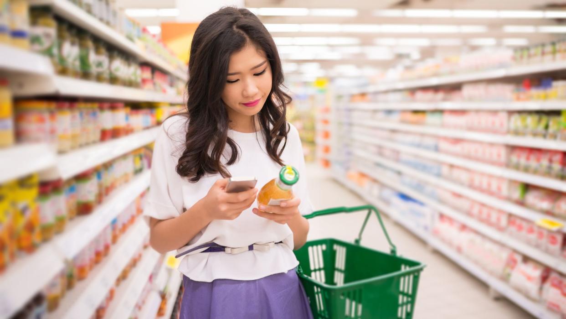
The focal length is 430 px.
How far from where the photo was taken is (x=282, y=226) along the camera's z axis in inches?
56.5

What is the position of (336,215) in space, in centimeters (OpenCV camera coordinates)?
(83, 87, 671)

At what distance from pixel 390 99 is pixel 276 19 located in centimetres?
538

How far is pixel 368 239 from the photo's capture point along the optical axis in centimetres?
534

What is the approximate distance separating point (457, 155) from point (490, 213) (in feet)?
2.95

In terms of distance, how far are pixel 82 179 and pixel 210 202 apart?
596 mm

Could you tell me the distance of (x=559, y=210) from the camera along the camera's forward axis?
3.19 metres

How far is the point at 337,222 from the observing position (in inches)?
244

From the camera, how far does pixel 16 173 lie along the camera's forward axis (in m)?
0.81

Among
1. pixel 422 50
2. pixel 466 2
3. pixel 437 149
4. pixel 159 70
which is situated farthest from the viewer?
pixel 422 50

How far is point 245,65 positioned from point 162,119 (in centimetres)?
203

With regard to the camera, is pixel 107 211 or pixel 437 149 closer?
pixel 107 211

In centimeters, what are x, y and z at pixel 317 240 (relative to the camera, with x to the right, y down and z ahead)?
(17, 40, 213)

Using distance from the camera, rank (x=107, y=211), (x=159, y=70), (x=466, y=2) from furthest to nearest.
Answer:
(x=466, y=2) > (x=159, y=70) > (x=107, y=211)

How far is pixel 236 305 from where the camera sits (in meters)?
1.36

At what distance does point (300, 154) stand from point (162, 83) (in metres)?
2.02

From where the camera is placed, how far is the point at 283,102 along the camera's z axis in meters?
1.56

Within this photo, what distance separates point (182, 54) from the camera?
4.88 meters

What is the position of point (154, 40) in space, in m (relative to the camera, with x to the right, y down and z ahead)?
(-0.89, -0.82, 3.00)

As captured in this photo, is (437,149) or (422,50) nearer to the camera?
(437,149)

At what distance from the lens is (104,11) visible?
1770mm

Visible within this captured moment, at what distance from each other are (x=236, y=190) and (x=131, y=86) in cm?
137

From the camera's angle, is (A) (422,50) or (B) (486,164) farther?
(A) (422,50)
